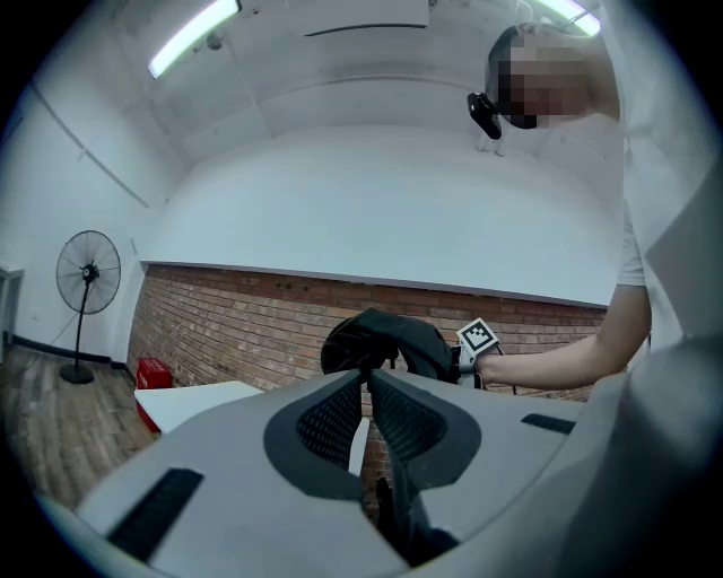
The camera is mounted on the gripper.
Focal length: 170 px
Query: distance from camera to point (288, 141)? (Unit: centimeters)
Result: 134.6 cm.
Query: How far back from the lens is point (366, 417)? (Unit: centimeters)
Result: 73.7 cm.
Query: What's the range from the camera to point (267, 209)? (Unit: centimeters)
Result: 105.1 cm.
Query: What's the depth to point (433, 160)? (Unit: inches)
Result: 41.5 in.
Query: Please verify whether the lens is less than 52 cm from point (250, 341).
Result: No.
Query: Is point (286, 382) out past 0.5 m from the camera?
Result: Yes.
